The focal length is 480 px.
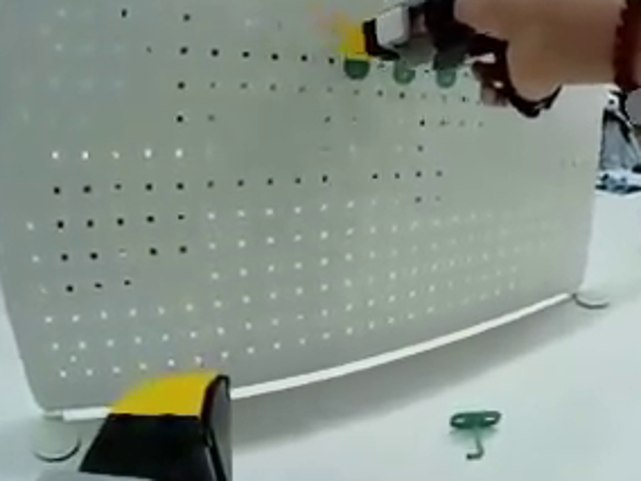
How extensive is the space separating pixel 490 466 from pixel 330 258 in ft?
0.763

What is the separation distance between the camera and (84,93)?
0.321 metres

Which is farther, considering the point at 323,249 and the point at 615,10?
the point at 323,249

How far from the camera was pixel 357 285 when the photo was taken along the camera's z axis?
1.544 ft

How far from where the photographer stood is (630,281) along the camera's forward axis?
67.4 cm

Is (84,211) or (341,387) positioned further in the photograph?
(341,387)

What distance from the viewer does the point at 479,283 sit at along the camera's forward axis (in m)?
0.546

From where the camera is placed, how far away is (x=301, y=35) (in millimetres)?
374

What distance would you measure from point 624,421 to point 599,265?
0.478m

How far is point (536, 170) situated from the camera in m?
0.537

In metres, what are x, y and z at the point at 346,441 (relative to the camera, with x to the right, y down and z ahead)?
(0.012, 0.174, 0.390)

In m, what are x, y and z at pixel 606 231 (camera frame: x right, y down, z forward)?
(0.640, -0.003, 0.946)

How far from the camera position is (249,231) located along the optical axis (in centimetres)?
41.0

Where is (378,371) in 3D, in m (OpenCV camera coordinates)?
(0.055, 0.140, 0.496)

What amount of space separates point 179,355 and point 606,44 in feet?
1.315

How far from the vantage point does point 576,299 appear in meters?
0.631

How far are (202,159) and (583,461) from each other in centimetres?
39.4

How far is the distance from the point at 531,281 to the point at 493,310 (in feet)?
0.240

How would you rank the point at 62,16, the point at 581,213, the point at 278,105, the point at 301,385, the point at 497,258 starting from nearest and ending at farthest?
the point at 62,16 < the point at 278,105 < the point at 301,385 < the point at 497,258 < the point at 581,213

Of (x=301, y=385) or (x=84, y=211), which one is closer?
(x=84, y=211)

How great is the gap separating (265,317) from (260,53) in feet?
0.752

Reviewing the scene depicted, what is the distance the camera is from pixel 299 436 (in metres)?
0.396

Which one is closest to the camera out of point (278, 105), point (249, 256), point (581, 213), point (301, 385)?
point (278, 105)
